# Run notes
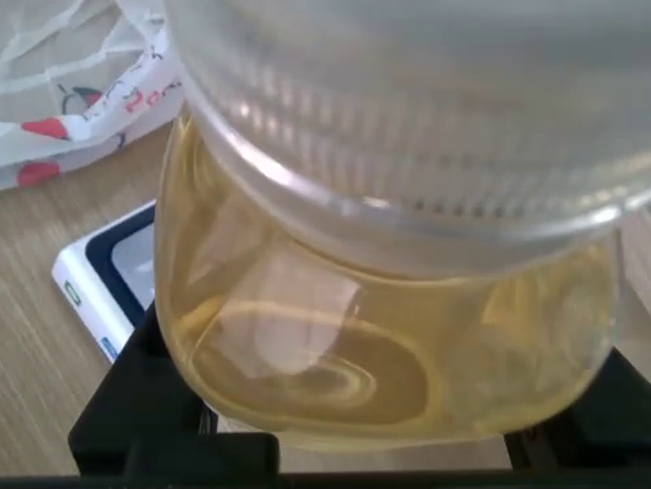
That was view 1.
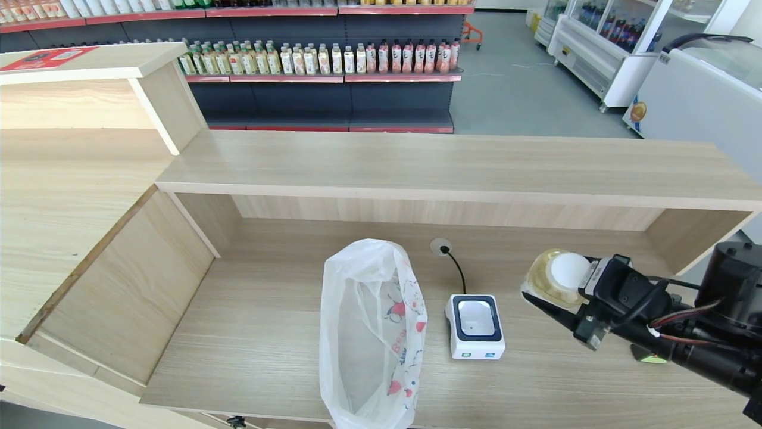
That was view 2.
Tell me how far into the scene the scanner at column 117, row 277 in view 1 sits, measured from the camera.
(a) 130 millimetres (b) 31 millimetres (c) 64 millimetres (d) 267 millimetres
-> (d) 267 millimetres
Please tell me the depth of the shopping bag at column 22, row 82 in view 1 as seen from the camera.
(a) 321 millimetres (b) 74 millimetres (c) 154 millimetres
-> (a) 321 millimetres
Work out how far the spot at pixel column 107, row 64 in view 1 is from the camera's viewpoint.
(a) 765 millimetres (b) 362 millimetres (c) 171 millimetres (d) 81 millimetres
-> (b) 362 millimetres
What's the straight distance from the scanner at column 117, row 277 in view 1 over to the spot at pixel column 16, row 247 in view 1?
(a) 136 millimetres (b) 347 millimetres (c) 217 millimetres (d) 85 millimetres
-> (d) 85 millimetres
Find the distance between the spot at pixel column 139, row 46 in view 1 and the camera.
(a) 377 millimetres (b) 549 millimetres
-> (a) 377 millimetres
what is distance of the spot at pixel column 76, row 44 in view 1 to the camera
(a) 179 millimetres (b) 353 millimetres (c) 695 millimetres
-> (b) 353 millimetres
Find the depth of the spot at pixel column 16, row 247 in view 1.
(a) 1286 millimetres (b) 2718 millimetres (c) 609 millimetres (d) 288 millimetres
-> (d) 288 millimetres
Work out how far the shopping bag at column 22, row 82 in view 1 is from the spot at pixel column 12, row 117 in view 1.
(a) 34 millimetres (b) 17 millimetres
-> (a) 34 millimetres
